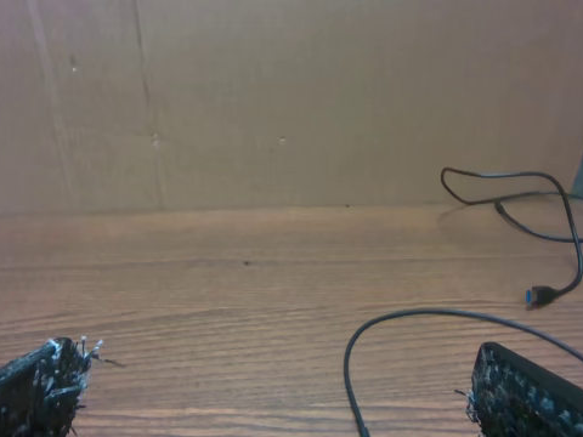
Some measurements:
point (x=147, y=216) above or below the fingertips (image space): above
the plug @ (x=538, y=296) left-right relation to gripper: right
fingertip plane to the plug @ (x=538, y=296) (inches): 10.3
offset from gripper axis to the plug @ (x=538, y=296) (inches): right 10.3 and down 6.7
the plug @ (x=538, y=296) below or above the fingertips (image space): above
